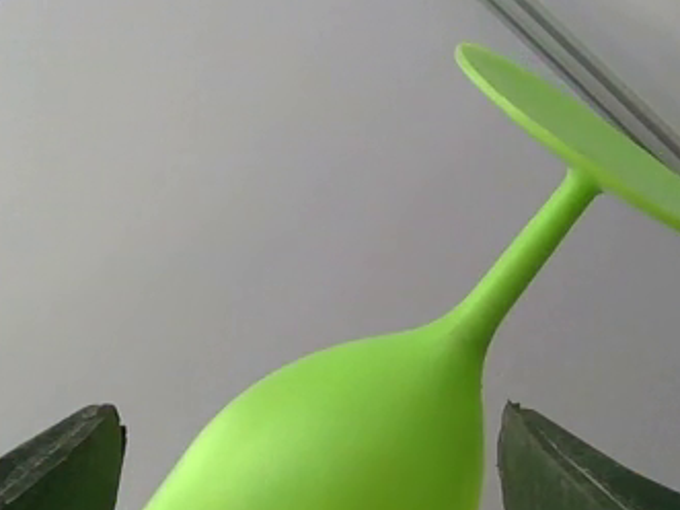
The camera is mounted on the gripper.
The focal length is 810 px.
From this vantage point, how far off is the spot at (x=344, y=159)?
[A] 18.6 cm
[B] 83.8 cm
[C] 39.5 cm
B
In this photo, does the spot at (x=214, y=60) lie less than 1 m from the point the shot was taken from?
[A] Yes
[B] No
A
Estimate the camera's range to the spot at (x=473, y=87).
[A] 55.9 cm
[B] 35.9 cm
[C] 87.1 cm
C
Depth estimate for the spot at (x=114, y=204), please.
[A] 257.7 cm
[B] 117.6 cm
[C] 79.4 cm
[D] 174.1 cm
C
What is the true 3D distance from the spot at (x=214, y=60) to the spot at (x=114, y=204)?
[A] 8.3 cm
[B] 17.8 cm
B
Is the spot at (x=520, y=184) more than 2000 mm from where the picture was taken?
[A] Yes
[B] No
B
